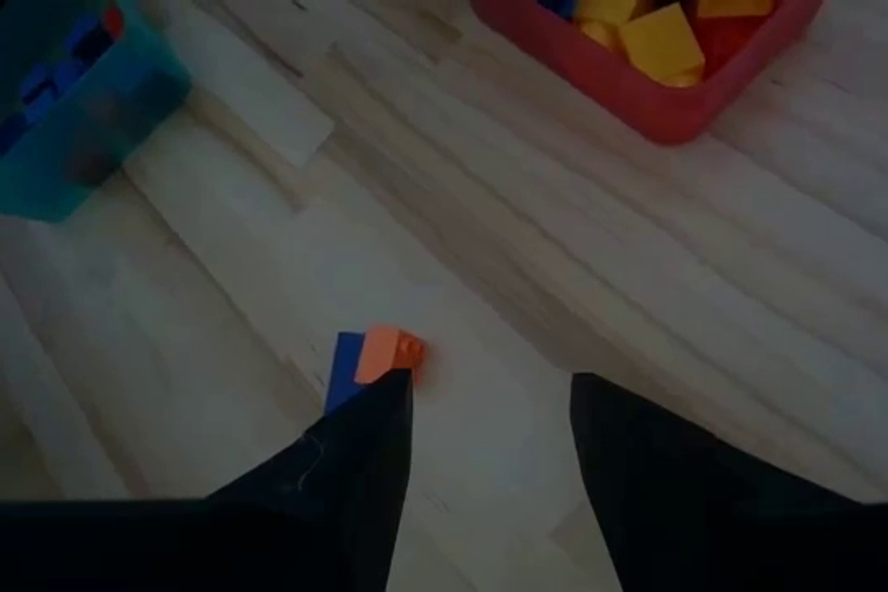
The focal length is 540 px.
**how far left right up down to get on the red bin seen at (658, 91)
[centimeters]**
8.2 right; 5.9 up

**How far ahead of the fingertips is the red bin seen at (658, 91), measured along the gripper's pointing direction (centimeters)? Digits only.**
15.6

